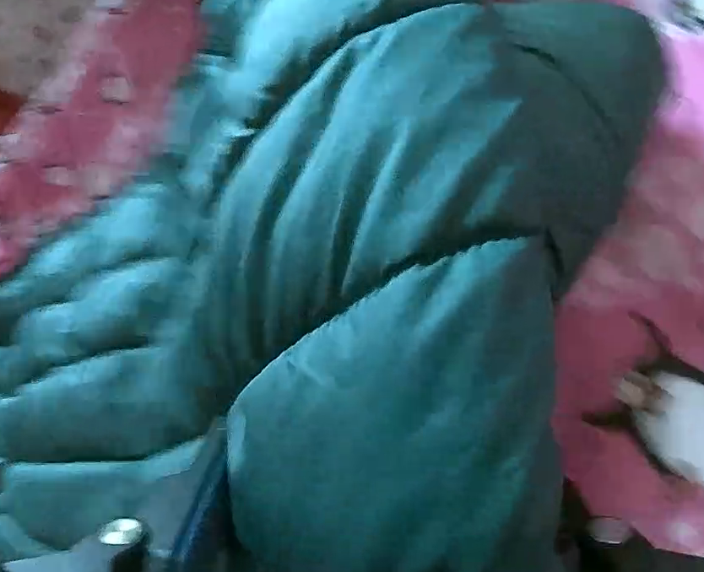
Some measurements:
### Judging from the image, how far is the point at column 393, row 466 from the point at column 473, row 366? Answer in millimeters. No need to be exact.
22 mm.

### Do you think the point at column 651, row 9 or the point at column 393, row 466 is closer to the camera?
The point at column 393, row 466.

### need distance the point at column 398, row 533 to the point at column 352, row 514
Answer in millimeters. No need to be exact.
10 mm.

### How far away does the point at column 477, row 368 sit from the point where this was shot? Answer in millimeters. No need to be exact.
83 mm.

